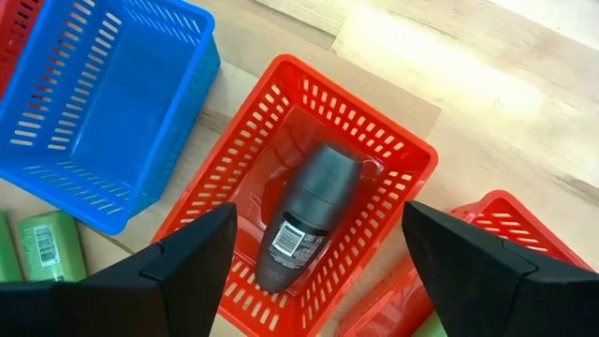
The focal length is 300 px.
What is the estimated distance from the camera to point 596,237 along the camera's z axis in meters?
0.215

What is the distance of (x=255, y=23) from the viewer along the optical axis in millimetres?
241

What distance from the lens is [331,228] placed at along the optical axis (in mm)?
200

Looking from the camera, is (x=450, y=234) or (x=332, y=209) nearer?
(x=450, y=234)

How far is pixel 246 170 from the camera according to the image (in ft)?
0.777

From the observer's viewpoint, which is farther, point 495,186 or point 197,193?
point 495,186

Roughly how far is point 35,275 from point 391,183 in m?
0.271

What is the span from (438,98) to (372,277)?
143mm

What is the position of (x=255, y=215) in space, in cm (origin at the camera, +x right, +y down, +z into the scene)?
(-3.3, 3.8, 23.8)

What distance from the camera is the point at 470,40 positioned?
0.225 metres

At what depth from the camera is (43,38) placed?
204mm

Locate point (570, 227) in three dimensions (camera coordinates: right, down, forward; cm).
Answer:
(19.7, 4.3, 21.7)

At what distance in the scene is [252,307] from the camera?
7.80 inches

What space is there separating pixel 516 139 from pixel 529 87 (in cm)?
3.9

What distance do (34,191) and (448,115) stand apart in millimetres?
289

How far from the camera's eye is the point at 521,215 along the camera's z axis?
16.7cm

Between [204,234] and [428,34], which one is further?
[428,34]

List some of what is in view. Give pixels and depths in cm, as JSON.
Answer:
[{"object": "grey tube", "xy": [309, 215], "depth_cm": 19.1}, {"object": "red basket", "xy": [398, 164], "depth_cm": 20.9}]
